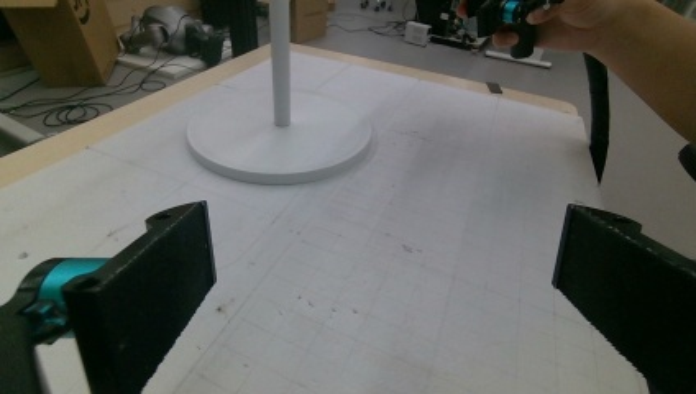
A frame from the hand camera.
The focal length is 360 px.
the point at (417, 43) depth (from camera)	3128 millimeters.
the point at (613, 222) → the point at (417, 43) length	3388 millimeters.
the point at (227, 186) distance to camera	336 millimeters.
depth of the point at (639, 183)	1682 millimeters.
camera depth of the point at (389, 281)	263 millimeters.
